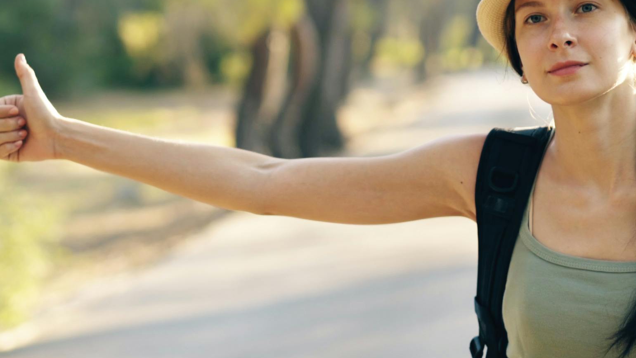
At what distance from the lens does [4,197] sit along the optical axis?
330 inches

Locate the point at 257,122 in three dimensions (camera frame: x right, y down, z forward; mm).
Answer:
(-829, -788, 16131)

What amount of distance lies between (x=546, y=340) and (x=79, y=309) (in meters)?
7.10

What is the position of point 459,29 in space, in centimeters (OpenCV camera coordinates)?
(969, -1019, 7906)

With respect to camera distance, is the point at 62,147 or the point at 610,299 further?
the point at 62,147

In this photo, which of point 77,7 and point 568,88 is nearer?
point 568,88

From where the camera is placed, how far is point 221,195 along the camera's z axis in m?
2.67

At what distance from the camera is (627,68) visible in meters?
2.29

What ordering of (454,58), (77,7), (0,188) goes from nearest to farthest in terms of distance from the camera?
1. (0,188)
2. (77,7)
3. (454,58)

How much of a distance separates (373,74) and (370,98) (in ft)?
61.0

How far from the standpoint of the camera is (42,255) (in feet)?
28.1

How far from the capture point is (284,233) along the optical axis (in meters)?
12.2

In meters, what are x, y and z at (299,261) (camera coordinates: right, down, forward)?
(-0.16, 0.75, 10.82)

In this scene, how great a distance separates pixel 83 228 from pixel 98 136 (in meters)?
12.2

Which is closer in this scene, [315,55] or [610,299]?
[610,299]

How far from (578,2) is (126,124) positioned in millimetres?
25251

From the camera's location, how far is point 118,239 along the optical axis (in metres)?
13.9

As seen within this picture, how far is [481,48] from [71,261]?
67.1 meters

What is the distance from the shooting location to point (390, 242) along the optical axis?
11.9m

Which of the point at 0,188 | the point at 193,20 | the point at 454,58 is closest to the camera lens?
the point at 0,188

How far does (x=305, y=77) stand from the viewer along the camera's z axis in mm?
18942

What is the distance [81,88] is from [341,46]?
13.6 meters

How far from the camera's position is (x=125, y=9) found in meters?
38.2
